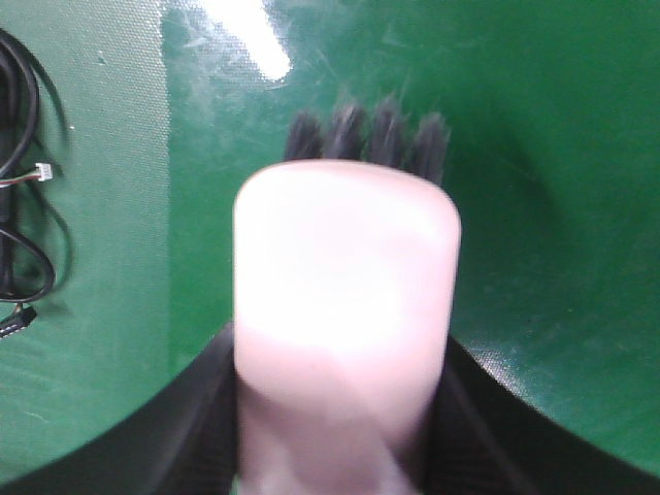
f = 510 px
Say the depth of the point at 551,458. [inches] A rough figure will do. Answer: Looking through the camera, the point at 551,458 is about 3 inches away.
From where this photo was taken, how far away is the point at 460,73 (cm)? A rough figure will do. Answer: In camera coordinates, the point at 460,73 has a depth of 17 centimetres.
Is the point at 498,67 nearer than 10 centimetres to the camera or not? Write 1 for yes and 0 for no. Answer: 0
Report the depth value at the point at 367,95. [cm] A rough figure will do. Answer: The z-distance from the camera to the point at 367,95 is 18 centimetres.
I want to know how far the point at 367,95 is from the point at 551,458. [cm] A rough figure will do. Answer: From the point at 367,95 to the point at 551,458 it is 14 centimetres.
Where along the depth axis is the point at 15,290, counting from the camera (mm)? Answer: The point at 15,290 appears at a camera distance of 229 millimetres.
